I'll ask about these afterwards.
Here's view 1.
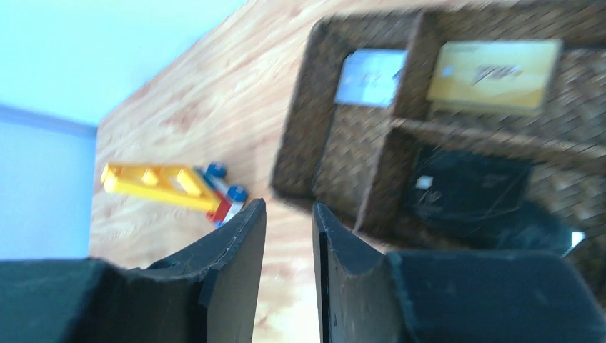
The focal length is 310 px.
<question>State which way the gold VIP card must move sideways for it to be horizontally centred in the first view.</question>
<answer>left</answer>
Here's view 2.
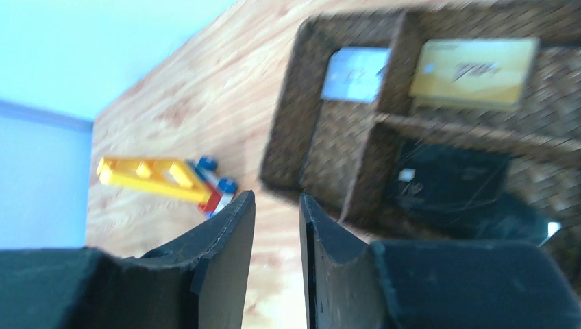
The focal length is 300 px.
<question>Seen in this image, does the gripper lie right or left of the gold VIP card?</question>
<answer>left</answer>
